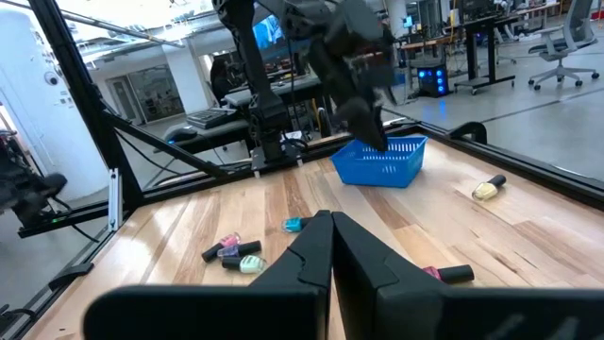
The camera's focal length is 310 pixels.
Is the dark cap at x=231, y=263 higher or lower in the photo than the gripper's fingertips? Lower.
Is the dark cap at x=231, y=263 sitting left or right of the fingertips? Left.
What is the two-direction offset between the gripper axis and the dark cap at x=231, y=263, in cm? Left 10.8 cm, then down 20.6 cm.
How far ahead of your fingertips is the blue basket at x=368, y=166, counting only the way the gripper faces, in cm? 40.4 cm.
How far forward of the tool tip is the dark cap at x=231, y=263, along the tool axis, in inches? 9.7 in.
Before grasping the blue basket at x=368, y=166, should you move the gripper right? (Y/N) Y.
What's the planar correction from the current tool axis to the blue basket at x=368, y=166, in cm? Right 10.1 cm, then down 12.4 cm.
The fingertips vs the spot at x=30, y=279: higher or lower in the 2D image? Higher.
